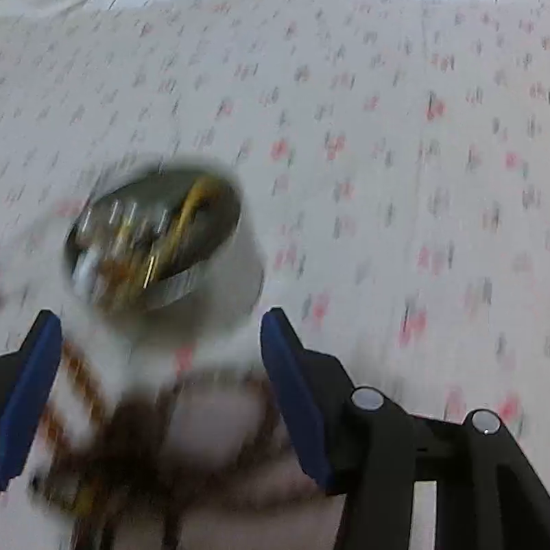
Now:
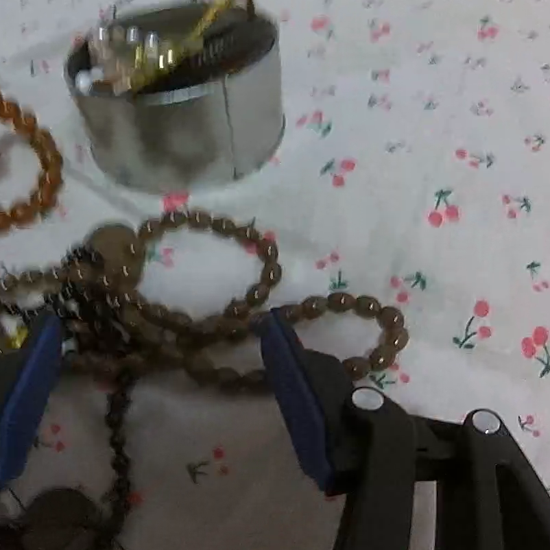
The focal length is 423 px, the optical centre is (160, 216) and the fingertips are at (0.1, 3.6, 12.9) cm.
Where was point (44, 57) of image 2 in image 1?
[35, 236]
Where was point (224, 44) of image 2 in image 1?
[202, 218]
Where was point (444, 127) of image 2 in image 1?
[406, 233]
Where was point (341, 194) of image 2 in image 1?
[323, 326]
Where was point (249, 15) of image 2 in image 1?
[219, 193]
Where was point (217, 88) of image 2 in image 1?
[203, 275]
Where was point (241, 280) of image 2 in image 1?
[248, 421]
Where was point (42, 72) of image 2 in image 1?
[36, 251]
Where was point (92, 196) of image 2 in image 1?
[110, 371]
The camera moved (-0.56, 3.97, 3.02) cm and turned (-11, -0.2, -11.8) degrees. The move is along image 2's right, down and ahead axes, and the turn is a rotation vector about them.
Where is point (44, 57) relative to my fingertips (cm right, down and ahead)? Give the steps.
Match in image 1: (35, 236)
Lens distortion: too large to triangulate
Estimated depth ≈ 25.0 cm
Right of the camera ≈ -7.4 cm
Down from the camera ≈ -10.1 cm
From the fingertips = (right, down, depth) − fingertips = (-7.4, -10.1, 25.0) − (0.1, 3.6, 12.9) = (-7.5, -13.7, 12.1) cm
Between the fingers? no
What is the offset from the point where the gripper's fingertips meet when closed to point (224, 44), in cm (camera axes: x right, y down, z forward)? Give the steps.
Match in image 1: (202, 218)
Lens distortion: too large to triangulate
Estimated depth ≈ 15.5 cm
Right of the camera ≈ 2.5 cm
Down from the camera ≈ -6.8 cm
From the fingertips = (right, down, depth) − fingertips = (2.5, -6.8, 15.5) − (0.1, 3.6, 12.9) = (2.4, -10.4, 2.6) cm
Between the fingers? no
